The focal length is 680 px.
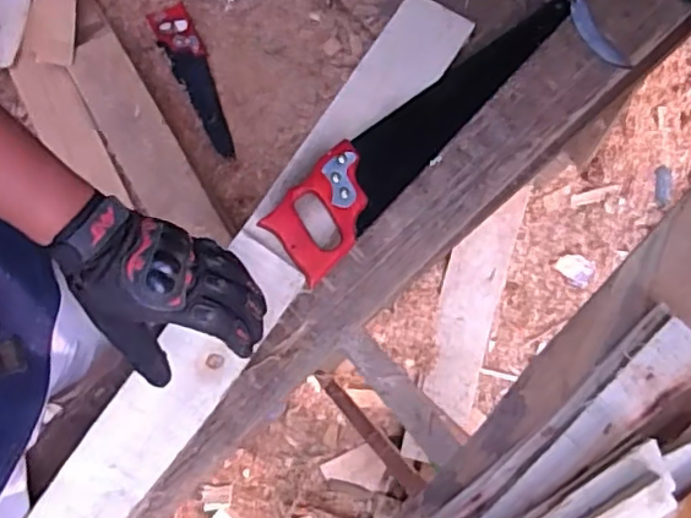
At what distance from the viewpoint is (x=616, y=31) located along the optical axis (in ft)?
2.612

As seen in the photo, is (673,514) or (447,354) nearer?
(673,514)

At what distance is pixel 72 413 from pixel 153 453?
10.9 cm

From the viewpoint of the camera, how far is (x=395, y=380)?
29.65 inches

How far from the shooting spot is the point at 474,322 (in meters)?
1.420

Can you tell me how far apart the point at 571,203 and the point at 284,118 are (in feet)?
2.119

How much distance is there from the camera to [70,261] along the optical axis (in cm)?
53.4

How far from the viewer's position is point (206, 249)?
60.8 centimetres

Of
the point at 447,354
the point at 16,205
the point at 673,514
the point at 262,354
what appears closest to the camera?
the point at 16,205

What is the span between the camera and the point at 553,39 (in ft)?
2.651

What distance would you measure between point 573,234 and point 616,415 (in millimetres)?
866

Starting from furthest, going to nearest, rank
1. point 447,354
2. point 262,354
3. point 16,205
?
point 447,354
point 262,354
point 16,205

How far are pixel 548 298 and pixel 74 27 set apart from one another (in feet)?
3.779

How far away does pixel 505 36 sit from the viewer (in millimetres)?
786

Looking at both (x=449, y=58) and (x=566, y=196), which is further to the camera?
(x=566, y=196)

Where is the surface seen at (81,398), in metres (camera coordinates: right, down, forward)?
(-0.273, 0.145, 0.727)

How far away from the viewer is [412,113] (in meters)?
0.766

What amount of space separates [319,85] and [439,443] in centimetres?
95.1

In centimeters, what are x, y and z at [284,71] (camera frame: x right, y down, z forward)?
(-13.0, -40.9, 149.0)

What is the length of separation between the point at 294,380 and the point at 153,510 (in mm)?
187

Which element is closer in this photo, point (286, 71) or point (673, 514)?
point (673, 514)

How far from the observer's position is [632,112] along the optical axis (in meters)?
1.441

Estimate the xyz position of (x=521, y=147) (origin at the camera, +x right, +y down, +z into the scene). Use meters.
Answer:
(0.200, -0.127, 0.766)
